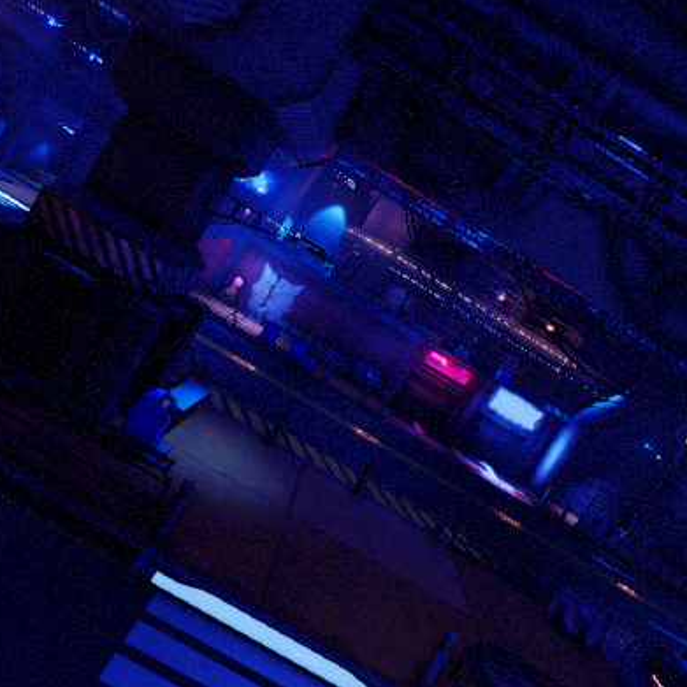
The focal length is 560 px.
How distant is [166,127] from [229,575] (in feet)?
29.4

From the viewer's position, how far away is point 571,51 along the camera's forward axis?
12.5 m

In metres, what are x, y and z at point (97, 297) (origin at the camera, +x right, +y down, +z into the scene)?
(-4.85, -0.93, 11.54)

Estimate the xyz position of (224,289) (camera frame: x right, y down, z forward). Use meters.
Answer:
(-7.41, -3.50, 35.97)

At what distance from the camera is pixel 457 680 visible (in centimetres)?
962

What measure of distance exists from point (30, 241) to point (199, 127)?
163 inches

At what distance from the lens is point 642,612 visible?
22.9 m

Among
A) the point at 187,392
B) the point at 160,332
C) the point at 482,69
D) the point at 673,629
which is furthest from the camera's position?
the point at 673,629

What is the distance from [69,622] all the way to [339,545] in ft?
21.7

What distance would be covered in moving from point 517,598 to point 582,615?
180 centimetres

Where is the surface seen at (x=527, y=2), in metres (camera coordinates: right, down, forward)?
(4.19, -7.71, 12.16)

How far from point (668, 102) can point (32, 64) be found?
3819cm

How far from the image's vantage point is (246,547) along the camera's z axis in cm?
1077

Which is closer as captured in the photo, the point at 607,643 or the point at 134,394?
the point at 134,394

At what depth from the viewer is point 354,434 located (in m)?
23.8

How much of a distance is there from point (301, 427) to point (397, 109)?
1130 centimetres

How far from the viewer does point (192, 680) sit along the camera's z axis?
753 cm

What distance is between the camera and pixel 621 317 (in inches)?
607

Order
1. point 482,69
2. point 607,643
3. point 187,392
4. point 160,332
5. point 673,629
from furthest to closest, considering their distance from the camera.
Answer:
point 673,629
point 607,643
point 187,392
point 160,332
point 482,69

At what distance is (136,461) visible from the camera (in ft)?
37.8

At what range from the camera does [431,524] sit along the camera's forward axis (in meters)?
18.5

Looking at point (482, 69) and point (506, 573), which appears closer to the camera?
point (482, 69)
